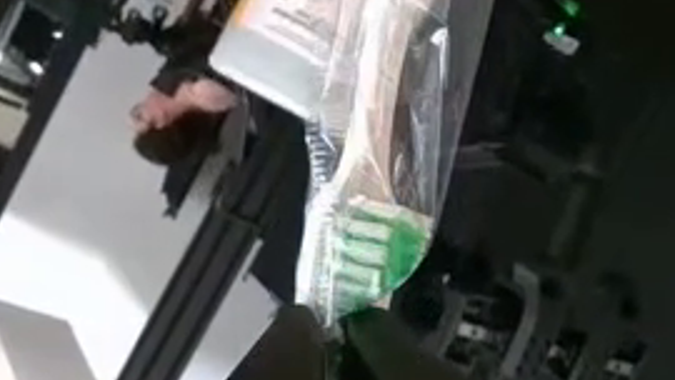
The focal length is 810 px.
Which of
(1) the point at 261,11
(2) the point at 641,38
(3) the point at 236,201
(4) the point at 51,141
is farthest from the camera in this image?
(2) the point at 641,38

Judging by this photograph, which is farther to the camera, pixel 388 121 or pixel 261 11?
pixel 261 11

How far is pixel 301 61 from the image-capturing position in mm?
465

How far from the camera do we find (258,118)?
1.923ft

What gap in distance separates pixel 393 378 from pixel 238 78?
40.7 centimetres

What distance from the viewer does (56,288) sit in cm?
251.7

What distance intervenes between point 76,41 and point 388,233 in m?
2.22

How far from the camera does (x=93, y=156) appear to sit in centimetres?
243.7

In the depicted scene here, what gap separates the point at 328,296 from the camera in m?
0.10

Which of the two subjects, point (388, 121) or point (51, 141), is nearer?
point (388, 121)

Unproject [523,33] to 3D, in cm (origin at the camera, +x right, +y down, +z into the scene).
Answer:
(16.5, -14.0, 75.2)

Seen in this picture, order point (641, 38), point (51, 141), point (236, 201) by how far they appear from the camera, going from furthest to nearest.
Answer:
1. point (641, 38)
2. point (51, 141)
3. point (236, 201)

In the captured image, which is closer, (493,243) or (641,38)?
(493,243)

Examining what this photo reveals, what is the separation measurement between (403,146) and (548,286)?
513mm

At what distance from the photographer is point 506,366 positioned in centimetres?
60.6

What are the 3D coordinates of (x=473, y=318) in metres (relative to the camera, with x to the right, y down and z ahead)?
(0.097, 0.094, 0.600)

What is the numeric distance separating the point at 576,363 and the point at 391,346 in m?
0.57

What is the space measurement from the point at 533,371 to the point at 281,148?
25.0 centimetres

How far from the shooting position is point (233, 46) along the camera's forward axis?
47.7cm

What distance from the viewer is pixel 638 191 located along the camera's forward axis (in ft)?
8.27

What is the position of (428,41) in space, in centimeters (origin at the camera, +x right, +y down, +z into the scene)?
(1.2, -1.9, 10.9)

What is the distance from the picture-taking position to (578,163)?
0.68m
